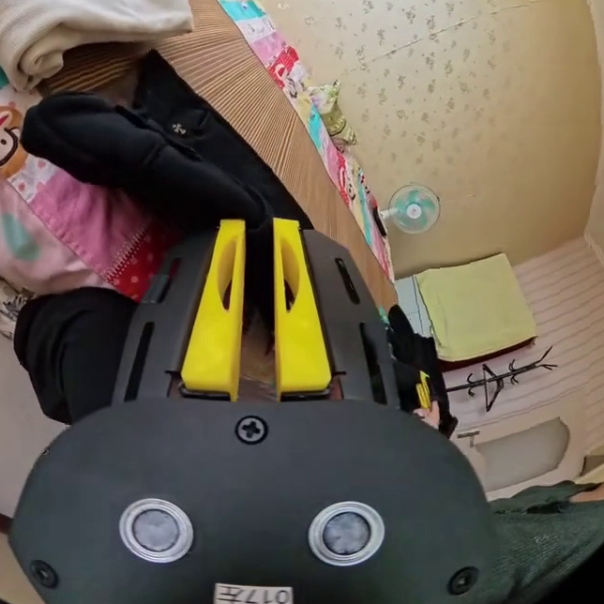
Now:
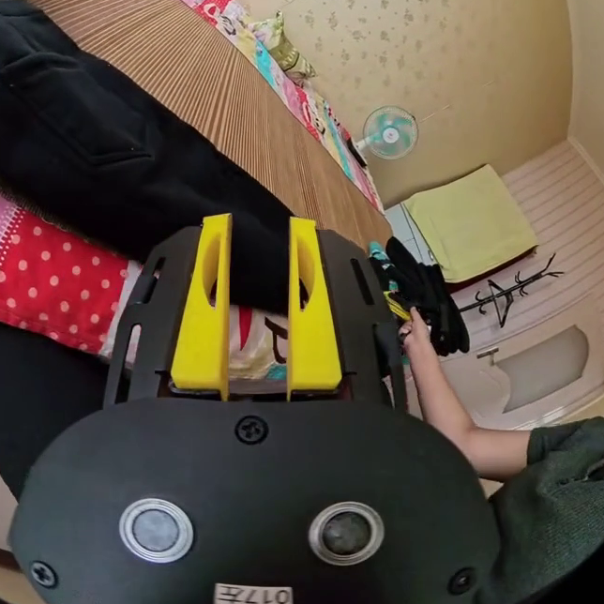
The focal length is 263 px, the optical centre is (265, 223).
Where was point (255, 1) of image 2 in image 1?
[318, 66]
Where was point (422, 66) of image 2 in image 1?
[455, 151]
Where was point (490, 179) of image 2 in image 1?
[502, 267]
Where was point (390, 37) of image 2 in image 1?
[430, 120]
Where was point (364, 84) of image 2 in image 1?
[399, 160]
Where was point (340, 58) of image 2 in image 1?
[382, 132]
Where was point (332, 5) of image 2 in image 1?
[384, 82]
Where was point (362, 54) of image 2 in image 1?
[402, 133]
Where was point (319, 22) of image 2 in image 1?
[369, 96]
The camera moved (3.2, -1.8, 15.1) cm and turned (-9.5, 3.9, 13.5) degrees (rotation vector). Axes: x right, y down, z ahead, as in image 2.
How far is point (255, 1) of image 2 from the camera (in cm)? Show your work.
Same point in image 1: (318, 66)
Lens distortion: too large to triangulate
Depth ≈ 130.7 cm
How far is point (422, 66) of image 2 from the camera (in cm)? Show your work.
Same point in image 1: (455, 151)
Lens distortion: too large to triangulate
Depth ≈ 158.8 cm
